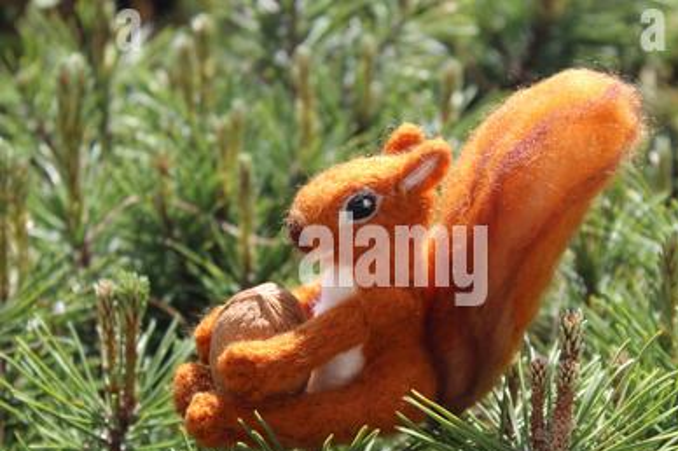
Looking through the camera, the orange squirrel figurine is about 26.3 inches away.
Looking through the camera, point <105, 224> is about 33.9 inches away.
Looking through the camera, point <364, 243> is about 25.6 inches away.
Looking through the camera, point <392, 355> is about 26.0 inches away.
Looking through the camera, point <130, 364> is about 27.7 inches away.
